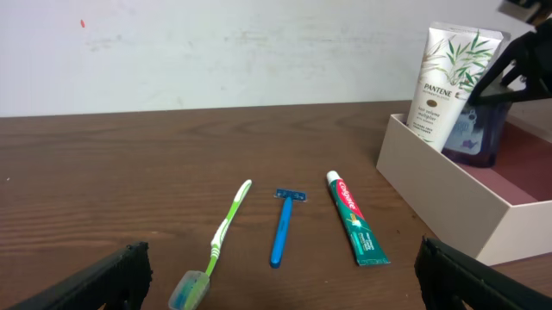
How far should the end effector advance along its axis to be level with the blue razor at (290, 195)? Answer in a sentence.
The gripper's remaining advance to be level with the blue razor at (290, 195) is 0.235 m.
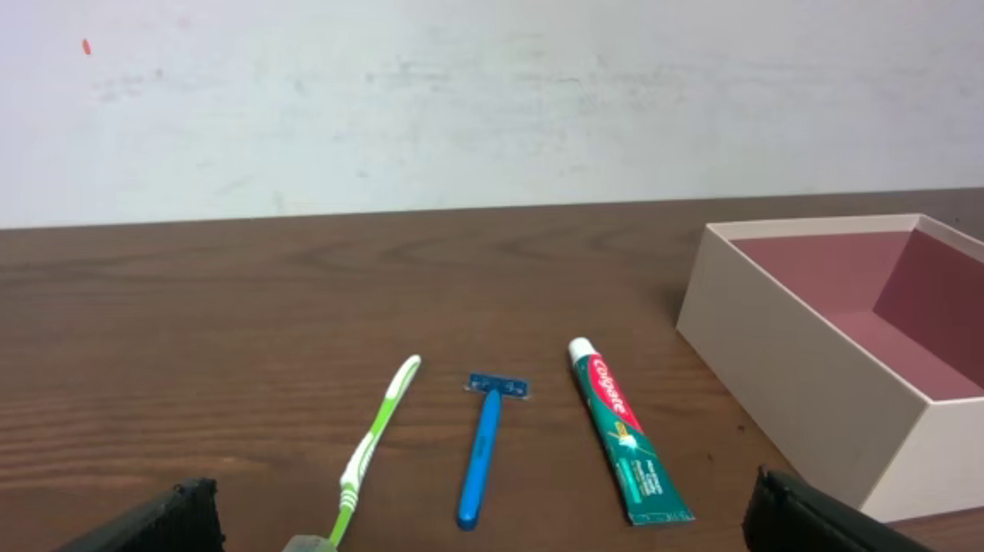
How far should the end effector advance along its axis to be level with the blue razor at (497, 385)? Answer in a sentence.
The gripper's remaining advance to be level with the blue razor at (497, 385) is 0.235 m.
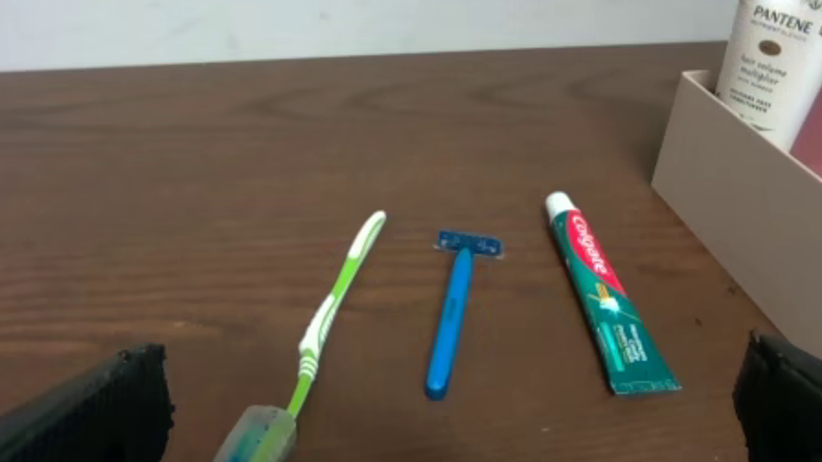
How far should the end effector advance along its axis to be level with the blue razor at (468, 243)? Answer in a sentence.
The gripper's remaining advance to be level with the blue razor at (468, 243) is 0.235 m.
